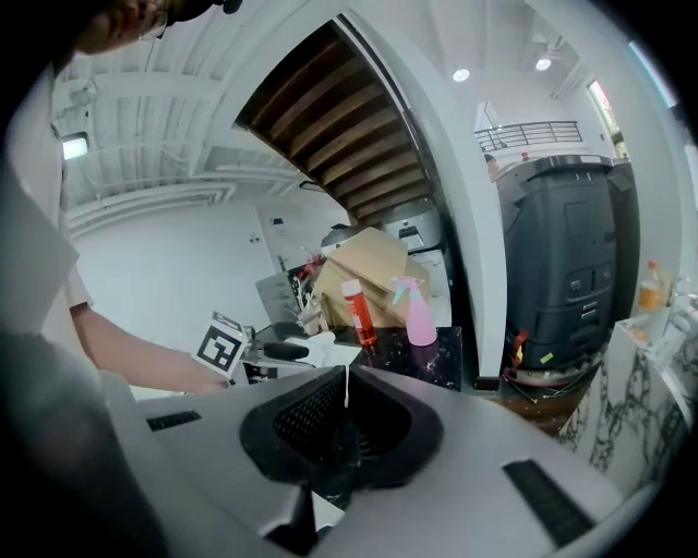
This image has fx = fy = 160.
### Of the two, the spot at (360, 302) and the spot at (211, 296), which one is farther back?
Looks like the spot at (211, 296).

### Order the spot at (228, 249) and the spot at (454, 328) by distance to the camera: which is closest?
The spot at (454, 328) is closest.

### Let me know the depth of the spot at (298, 218). Give it in cm. No need to be exact.
Maybe 320 cm.

### From the spot at (211, 296), how far is the spot at (228, 249), in cm? No need to be exact.
About 75 cm, straight-line.

### Less than 100 cm between the lens and the spot at (471, 217)? Write 1 for yes and 0 for no.
1

### Please tell me the depth of the spot at (459, 196) as seen from the camera. Give it in cm. No need to be exact.
Roughly 67 cm from the viewpoint.

### Compute the norm of the vector from the spot at (471, 217) to the spot at (459, 196). Give it in cm. No need to be exact.
About 25 cm apart.

